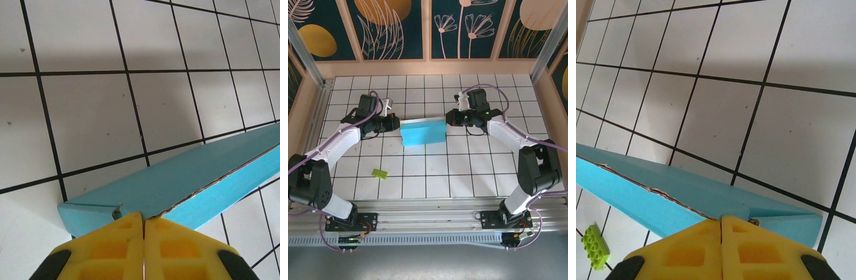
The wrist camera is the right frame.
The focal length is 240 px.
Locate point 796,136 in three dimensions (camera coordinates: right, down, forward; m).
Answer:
(0.076, -0.003, 0.231)

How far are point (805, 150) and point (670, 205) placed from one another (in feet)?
0.497

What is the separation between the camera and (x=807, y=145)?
22.3 centimetres

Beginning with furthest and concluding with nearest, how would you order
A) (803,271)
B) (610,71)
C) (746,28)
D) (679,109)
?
(610,71), (679,109), (746,28), (803,271)

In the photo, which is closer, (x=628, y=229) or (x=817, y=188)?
(x=817, y=188)

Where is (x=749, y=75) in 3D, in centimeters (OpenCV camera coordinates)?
(3.7, -7.3, 27.4)

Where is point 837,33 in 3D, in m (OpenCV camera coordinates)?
(0.112, -0.099, 0.225)

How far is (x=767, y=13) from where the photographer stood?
10.82 inches

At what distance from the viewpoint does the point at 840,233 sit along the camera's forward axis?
195mm

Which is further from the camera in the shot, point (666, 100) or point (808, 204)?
point (666, 100)

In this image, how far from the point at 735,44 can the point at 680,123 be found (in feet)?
0.399

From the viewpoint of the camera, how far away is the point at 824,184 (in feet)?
0.685

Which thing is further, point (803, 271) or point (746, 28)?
point (746, 28)

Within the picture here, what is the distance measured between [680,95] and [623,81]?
0.502 feet

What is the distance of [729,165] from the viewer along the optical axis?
268 millimetres

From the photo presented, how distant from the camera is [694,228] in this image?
3.14 inches

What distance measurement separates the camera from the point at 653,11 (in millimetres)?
413

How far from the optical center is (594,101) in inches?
18.74

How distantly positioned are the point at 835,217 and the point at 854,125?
0.256ft

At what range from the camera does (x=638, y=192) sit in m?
0.131

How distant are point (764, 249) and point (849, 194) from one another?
0.519 ft

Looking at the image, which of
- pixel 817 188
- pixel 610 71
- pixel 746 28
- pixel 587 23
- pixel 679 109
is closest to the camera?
pixel 817 188

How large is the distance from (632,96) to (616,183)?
0.288 m
